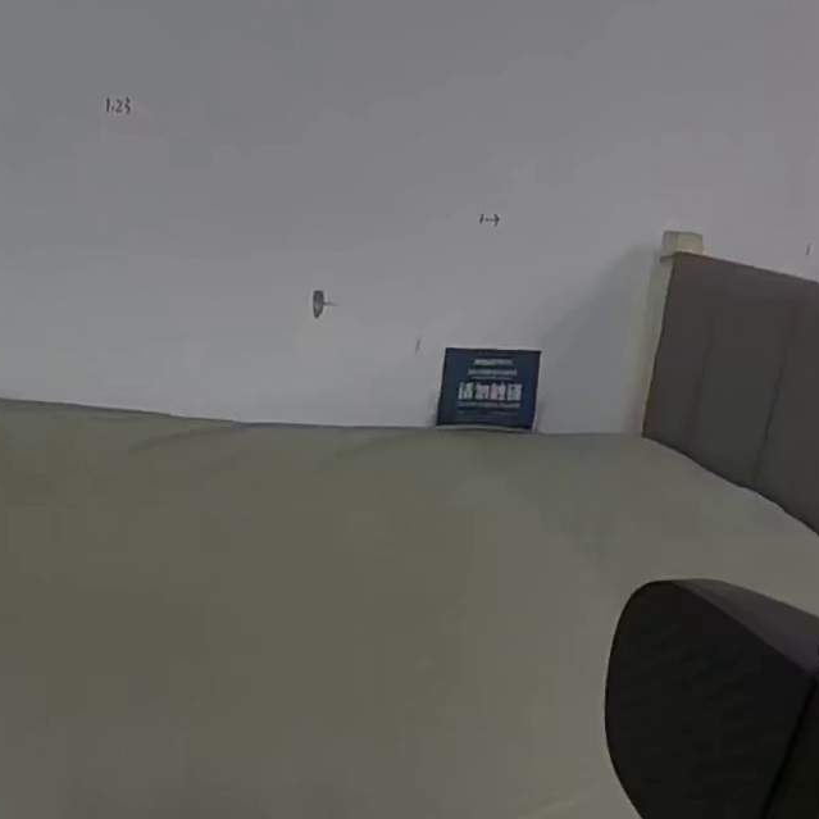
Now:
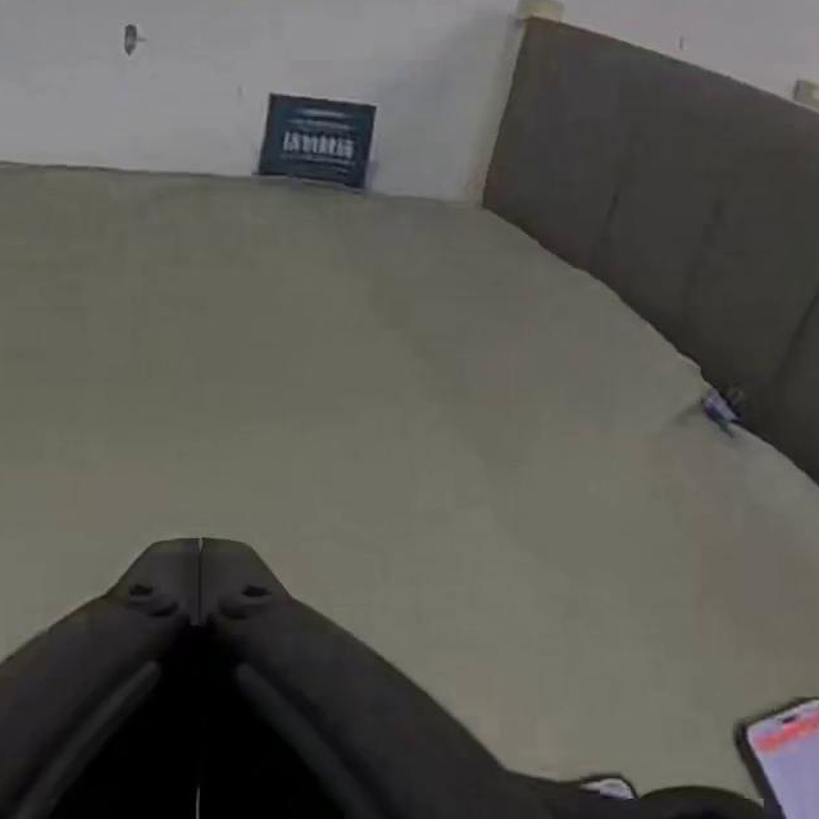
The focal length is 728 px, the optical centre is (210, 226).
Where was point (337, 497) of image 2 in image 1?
[569, 710]
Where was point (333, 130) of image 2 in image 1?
[503, 376]
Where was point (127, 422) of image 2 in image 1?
[380, 661]
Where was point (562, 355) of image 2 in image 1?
[737, 567]
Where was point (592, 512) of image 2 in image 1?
hidden
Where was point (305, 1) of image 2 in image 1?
[472, 260]
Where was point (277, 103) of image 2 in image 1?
[452, 355]
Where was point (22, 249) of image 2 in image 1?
[245, 506]
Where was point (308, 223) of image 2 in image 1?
[493, 469]
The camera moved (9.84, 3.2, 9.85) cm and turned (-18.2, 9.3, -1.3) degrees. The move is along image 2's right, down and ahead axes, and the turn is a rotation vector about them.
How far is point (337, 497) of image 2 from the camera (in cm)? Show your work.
In image 1: (569, 710)
Lens distortion: too large to triangulate
Estimated depth ≈ 45.7 cm
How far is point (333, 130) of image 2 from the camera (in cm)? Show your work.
In image 1: (503, 376)
Lens distortion: too large to triangulate
Estimated depth ≈ 113.6 cm
